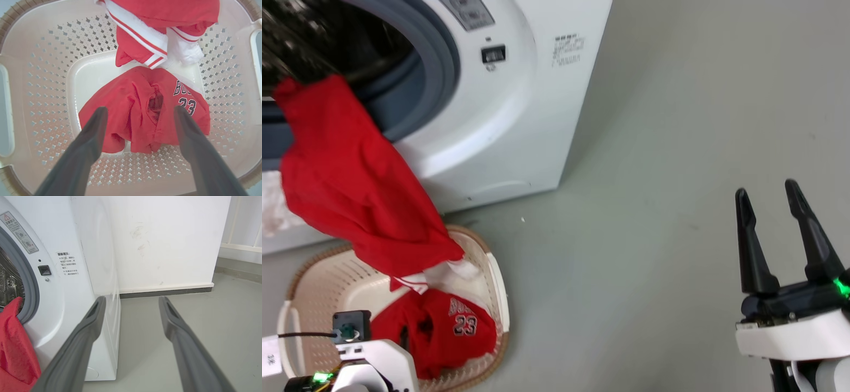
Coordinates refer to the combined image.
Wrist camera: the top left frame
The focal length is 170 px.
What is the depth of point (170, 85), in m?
0.253
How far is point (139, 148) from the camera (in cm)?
25.3
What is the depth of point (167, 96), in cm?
24.0
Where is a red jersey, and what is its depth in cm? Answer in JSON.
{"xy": [138, 95], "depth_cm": 21.9}
